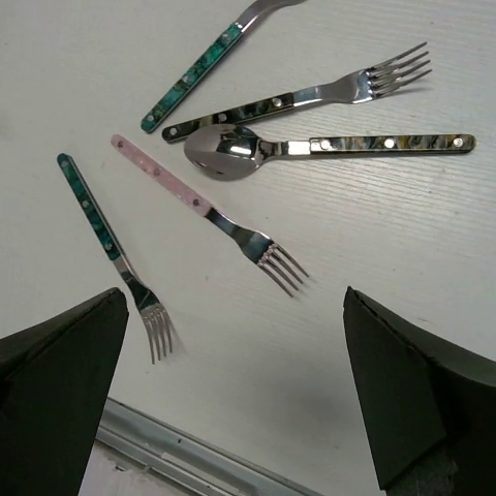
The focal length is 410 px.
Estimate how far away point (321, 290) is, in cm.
31.6
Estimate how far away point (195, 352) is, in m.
0.346
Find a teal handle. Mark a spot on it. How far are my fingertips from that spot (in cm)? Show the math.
Where the fingertips would meet: pixel (234, 299), depth: about 14.9 cm
Teal handle: pixel (231, 35), depth: about 32.5 cm
Forward = object depth - fingertip depth = 32.5 - 14.9 = 17.6 cm
Right of the fingertips: about -0.9 cm
Down from the fingertips: about -19.3 cm
Distance = sqrt(forward^2 + right^2 + down^2) = sqrt(17.6^2 + (-0.9)^2 + (-19.3)^2) = 26.1 cm
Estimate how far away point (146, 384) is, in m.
0.360
